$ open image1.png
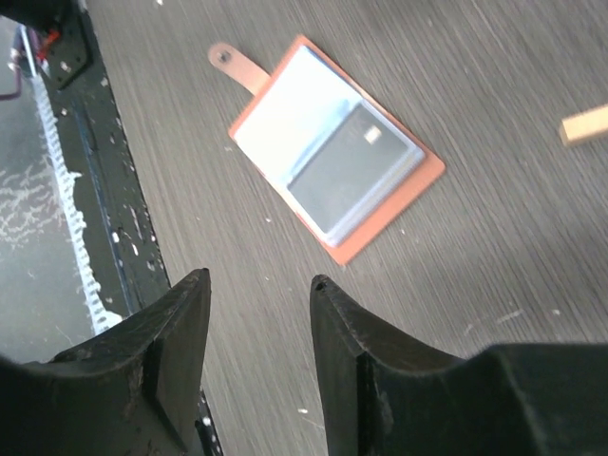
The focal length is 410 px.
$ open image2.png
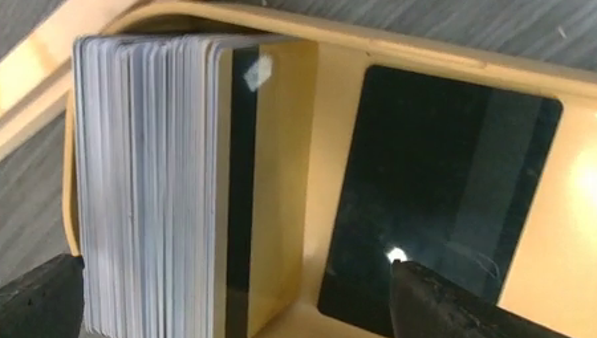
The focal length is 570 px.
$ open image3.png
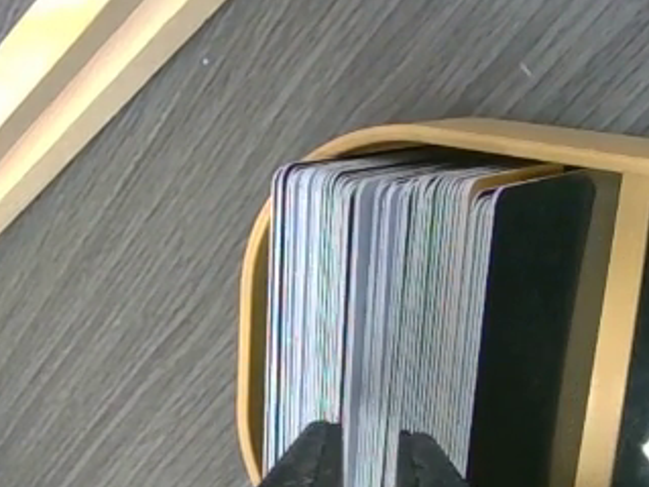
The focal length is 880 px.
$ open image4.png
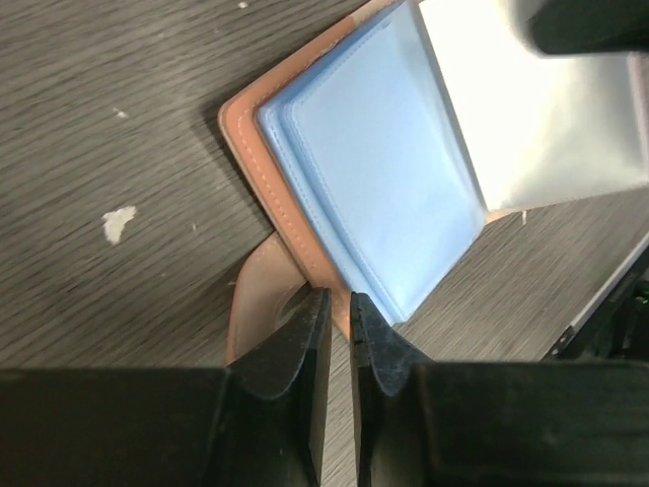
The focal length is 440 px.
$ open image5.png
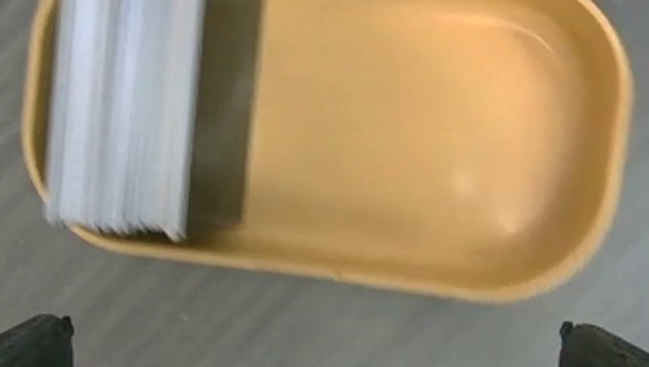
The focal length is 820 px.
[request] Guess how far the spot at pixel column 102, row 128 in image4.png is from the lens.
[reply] ~4.3 inches.
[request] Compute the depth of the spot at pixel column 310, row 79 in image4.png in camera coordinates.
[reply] ~4.8 inches.
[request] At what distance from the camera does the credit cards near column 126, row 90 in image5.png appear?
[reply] ~10.0 inches.
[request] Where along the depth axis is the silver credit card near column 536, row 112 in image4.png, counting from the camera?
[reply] ~6.1 inches.
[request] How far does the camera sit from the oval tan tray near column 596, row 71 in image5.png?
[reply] ~10.5 inches.
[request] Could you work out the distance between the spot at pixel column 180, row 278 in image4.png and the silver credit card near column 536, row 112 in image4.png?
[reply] ~5.3 inches.
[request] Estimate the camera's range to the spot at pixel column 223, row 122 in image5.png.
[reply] ~11.9 inches.
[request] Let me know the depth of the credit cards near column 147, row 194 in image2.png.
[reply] ~5.7 inches.
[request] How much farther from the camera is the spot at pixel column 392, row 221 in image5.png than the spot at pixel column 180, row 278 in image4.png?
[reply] 6.8 inches.
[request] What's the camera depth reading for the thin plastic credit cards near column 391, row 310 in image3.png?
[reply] ~5.9 inches.
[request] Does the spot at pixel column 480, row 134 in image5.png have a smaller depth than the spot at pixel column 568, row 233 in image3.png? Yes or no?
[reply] No.
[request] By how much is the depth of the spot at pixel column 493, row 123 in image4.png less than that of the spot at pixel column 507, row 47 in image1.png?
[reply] 4.5 inches.
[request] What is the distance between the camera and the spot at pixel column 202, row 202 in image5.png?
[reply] ~12.0 inches.
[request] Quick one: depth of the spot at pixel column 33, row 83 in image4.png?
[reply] ~3.9 inches.
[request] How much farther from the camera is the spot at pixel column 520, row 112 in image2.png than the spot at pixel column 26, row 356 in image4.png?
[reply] 2.1 inches.
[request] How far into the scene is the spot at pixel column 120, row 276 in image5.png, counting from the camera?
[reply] ~12.3 inches.
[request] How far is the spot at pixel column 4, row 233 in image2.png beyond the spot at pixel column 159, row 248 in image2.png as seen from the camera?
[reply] ~3.7 inches.
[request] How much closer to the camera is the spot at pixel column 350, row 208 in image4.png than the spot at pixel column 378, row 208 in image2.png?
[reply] 1.6 inches.
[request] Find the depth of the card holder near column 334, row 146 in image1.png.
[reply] ~12.3 inches.
